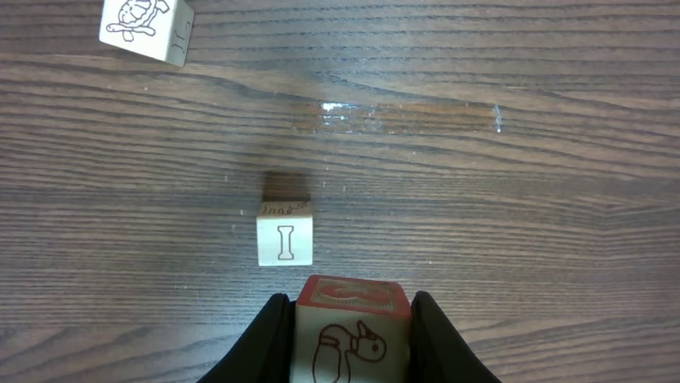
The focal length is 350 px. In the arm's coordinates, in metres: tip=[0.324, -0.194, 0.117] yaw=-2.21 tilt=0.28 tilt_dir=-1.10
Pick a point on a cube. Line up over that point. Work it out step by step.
Cube: pixel (353, 312)
Spot straight below the gripper: (337, 314)
Error right in the picture ≈ 0.003 m
Error up in the picture ≈ 0.008 m
Picture right, in the arm's axes = (cos(yaw), sin(yaw)) = (cos(-2.21), sin(-2.21)) = (-0.597, -0.803)
Picture up, in the arm's axes = (-sin(yaw), cos(yaw)) = (0.803, -0.597)
Move = error right × picture right + error up × picture up = 0.003 × (-0.597, -0.803) + 0.008 × (0.803, -0.597) = (0.005, -0.007) m
Target = tip + move = (0.324, -0.194) + (0.005, -0.007) = (0.329, -0.201) m
Distance to move = √(0.005² + (-0.007)²) = 0.009 m
Lined up to begin with (within 0.02 m)? 0.009 < 0.02, so yes
